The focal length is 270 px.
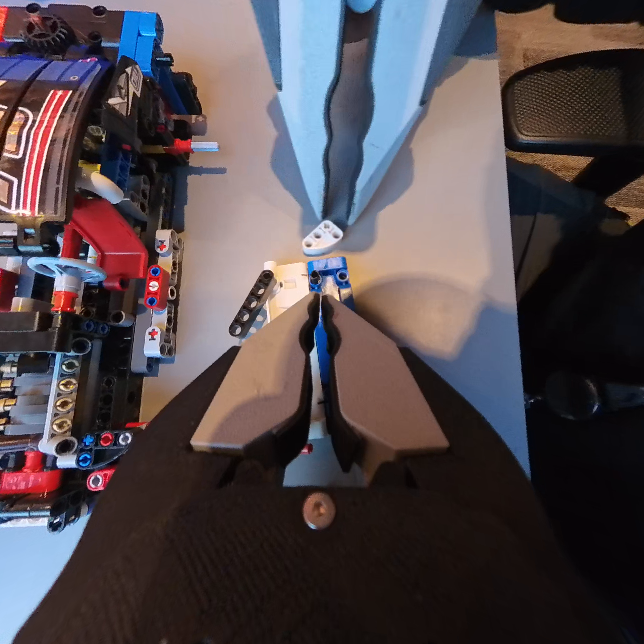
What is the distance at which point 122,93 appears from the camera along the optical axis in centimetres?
11.6

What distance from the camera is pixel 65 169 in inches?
3.80

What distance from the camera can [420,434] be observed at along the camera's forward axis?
2.65 inches

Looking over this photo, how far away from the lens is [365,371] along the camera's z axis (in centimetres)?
8.6

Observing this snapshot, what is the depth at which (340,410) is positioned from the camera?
0.07 metres

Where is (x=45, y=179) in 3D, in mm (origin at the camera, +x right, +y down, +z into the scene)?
(-98, -50, 95)

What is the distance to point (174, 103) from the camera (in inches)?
6.46

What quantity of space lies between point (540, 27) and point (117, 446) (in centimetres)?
183.3

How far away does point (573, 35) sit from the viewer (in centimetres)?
107.3

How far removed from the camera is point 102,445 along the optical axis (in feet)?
0.39

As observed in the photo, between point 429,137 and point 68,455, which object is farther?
point 429,137

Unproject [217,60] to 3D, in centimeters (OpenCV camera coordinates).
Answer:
(-7.5, -18.7, 19.3)

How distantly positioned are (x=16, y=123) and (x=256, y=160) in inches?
4.37

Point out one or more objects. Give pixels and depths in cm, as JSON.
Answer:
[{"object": "blue panel", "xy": [329, 275], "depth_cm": 16.1}, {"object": "large part-built lego car", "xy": [69, 244], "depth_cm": 13.5}, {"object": "black beam", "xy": [251, 303], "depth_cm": 14.2}, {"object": "dark chair", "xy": [575, 104], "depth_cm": 21.4}, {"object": "white panel", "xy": [291, 282], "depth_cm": 15.8}, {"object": "white axle", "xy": [195, 145], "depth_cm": 15.9}]

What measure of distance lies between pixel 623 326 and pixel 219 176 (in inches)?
10.26

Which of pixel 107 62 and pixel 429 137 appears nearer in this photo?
pixel 107 62

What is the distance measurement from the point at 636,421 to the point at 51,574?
0.31 m

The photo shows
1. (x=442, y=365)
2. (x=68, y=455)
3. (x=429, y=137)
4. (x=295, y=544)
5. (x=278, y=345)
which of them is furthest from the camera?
(x=429, y=137)
